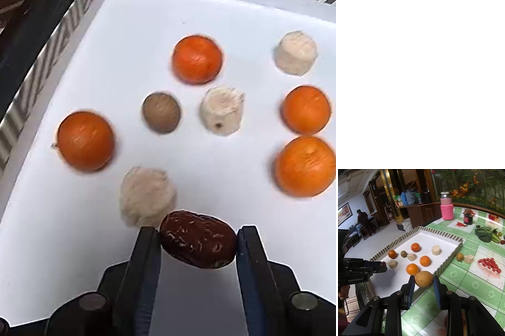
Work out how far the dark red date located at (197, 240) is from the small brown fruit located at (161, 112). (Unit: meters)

0.090 metres.

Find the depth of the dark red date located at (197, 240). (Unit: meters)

0.115 metres.

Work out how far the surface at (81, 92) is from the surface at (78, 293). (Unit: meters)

0.123 metres.

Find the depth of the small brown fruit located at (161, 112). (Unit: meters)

0.186 metres.

